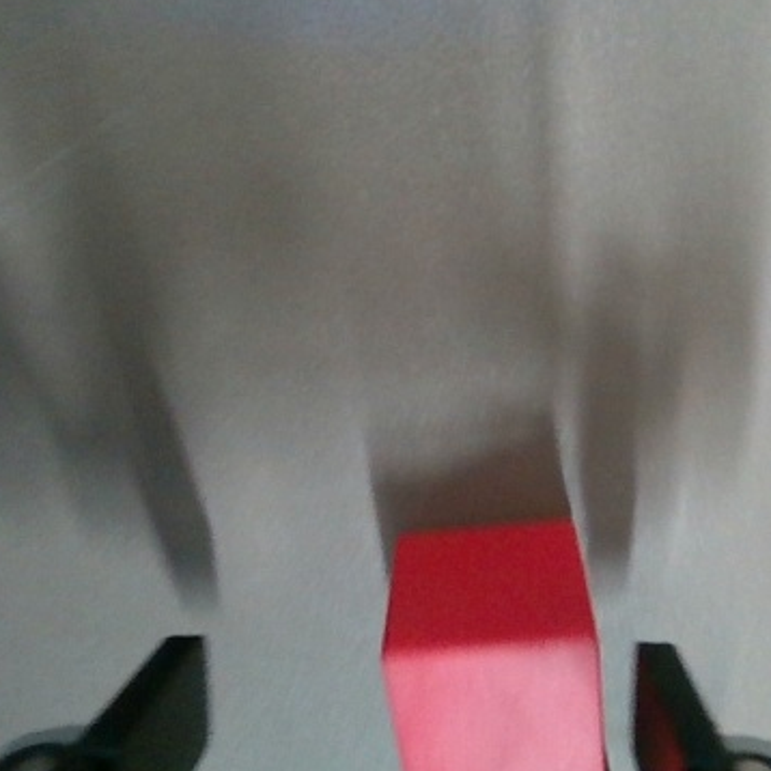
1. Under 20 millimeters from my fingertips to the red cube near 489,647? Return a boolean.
false
